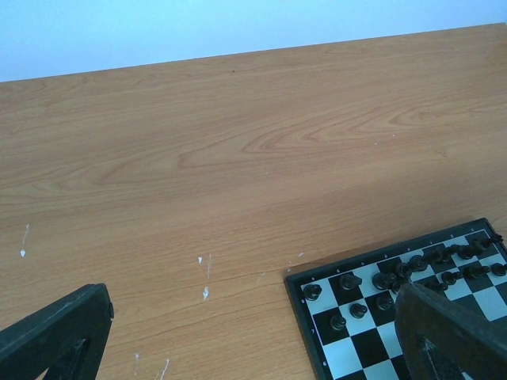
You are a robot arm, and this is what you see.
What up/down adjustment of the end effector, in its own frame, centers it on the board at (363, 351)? down by 21.5 cm
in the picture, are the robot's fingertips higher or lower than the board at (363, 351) higher
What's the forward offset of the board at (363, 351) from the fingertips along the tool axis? 14.9 cm
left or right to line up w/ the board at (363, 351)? right
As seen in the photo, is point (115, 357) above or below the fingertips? below
